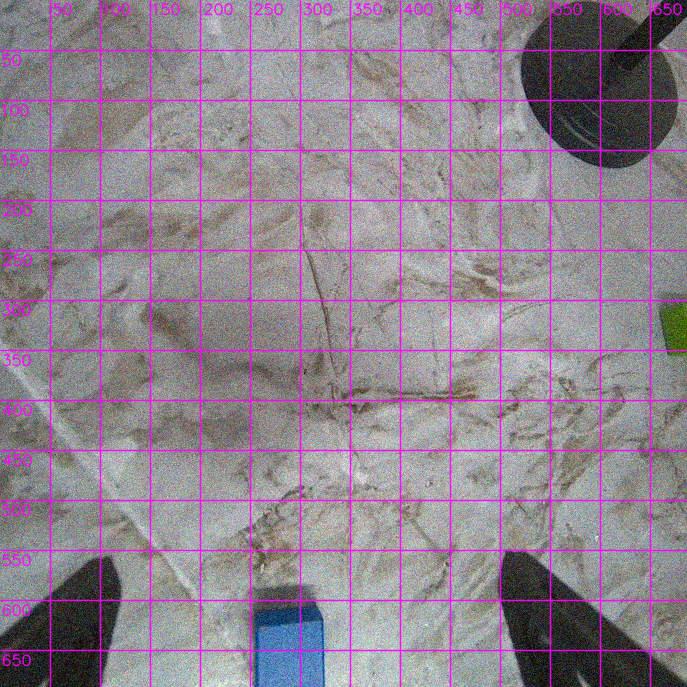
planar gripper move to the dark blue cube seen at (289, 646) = Left 8 millimetres, down 88 millimetres
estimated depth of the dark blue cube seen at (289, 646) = 166 millimetres
